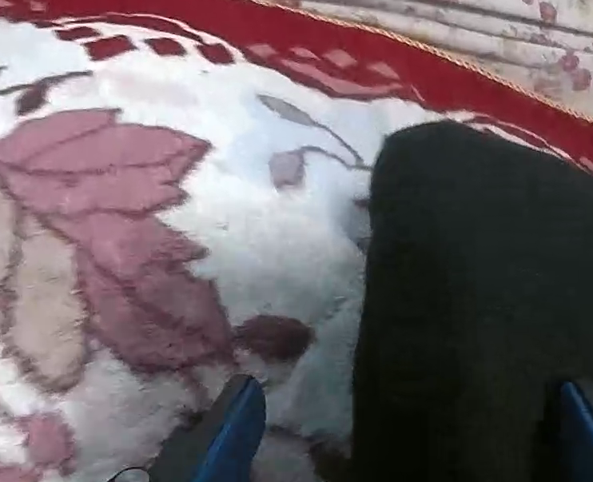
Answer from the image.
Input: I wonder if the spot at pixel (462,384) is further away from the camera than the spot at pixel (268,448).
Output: No
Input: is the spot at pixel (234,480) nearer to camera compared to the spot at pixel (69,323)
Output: Yes
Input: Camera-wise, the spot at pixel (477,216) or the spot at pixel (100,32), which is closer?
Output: spot at pixel (477,216)
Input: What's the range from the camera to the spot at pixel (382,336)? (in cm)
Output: 11.3
